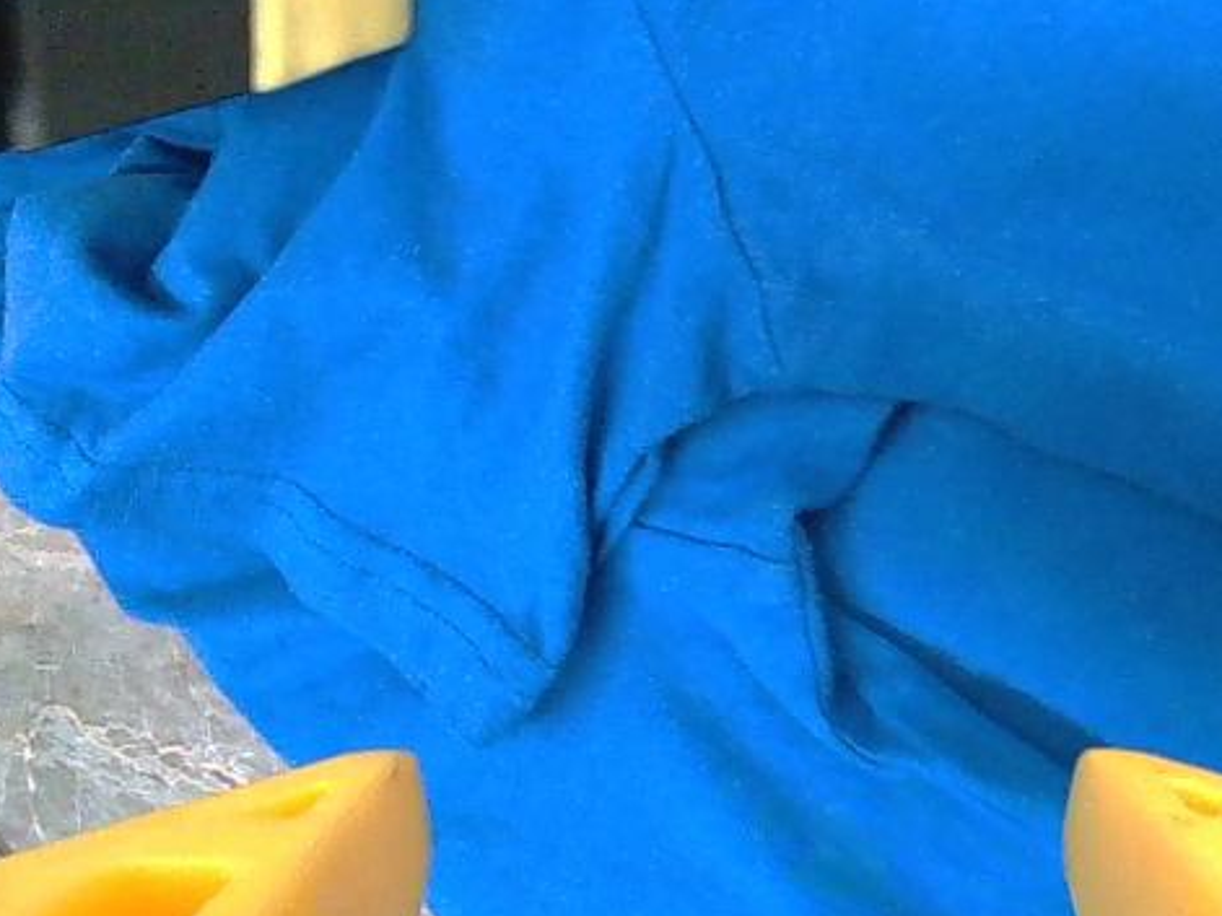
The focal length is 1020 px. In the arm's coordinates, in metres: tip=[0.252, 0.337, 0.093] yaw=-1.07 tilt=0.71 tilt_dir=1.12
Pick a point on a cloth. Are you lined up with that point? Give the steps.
Cloth: pixel (906, 310)
Where the gripper would land if it went straight down: (939, 691)
Offset right in the image: about -0.004 m
Offset up in the image: about 0.058 m
Image right, in the arm's axes = (cos(yaw), sin(yaw)) = (cos(-1.07), sin(-1.07)) = (0.480, -0.877)
Image up, in the arm's axes = (-sin(yaw), cos(yaw)) = (0.877, 0.480)
Move = offset right * image right + offset up * image up = -0.004 * (0.480, -0.877) + 0.058 * (0.877, 0.480) = (0.049, 0.031) m
Target = tip + move = (0.252, 0.337) + (0.049, 0.031) = (0.301, 0.368) m
Length of the move = sqrt(0.049^2 + 0.031^2) = 0.058 m
Lined up (within 0.02 m)? 0.058 >= 0.02, so no
